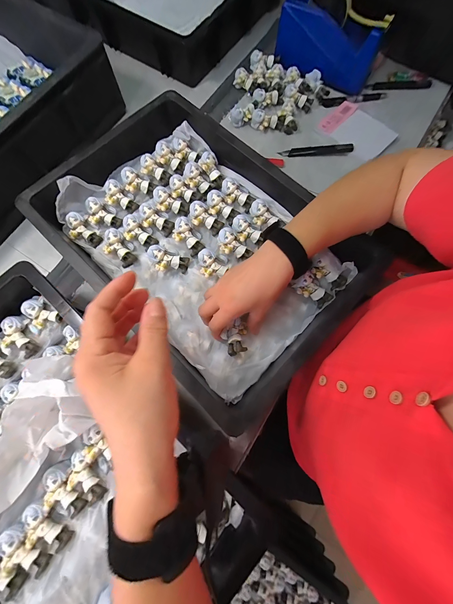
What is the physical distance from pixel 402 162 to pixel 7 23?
788mm

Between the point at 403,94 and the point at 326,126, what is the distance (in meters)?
0.146

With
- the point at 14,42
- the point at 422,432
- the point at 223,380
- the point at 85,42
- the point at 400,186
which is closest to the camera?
the point at 422,432

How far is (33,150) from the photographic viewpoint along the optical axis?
408mm

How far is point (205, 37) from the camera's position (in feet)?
1.555

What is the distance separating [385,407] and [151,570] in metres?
0.206

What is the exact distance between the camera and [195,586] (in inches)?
8.16

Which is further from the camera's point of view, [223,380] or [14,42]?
[14,42]

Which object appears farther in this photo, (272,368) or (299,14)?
(299,14)

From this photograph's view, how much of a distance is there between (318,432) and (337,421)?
1.23 inches

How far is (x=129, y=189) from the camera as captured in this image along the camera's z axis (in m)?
0.422

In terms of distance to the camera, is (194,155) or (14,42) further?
(14,42)

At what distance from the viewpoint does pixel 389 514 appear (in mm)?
179

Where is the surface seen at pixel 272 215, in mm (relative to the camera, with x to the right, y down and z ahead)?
(75, -142, 407)

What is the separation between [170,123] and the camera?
441mm

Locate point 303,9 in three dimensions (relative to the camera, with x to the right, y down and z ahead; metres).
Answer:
(0.128, -0.488, 0.414)

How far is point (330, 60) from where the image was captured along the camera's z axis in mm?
464

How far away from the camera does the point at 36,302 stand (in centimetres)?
35.1

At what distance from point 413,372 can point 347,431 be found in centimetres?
7.9

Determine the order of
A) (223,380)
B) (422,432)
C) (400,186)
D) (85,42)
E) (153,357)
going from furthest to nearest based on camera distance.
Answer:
(85,42), (223,380), (400,186), (422,432), (153,357)

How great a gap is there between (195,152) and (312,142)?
221 mm

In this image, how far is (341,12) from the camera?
405 mm

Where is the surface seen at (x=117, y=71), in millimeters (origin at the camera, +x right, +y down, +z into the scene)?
(-242, -514, 554)
